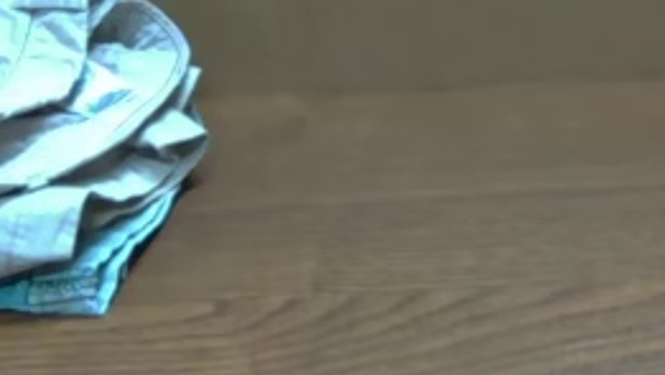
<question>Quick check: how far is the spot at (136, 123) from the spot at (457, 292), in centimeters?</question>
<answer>It comes to 19.8 cm.</answer>
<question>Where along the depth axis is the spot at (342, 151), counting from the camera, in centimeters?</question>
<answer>Close to 53.9 cm.</answer>
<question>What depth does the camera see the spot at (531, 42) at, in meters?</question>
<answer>Maybe 0.599 m.</answer>
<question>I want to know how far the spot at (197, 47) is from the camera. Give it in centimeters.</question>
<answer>61.0 cm, roughly.</answer>
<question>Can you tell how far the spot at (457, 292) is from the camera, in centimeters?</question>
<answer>40.2 cm from the camera.</answer>
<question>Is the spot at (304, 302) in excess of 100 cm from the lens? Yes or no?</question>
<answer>No.</answer>
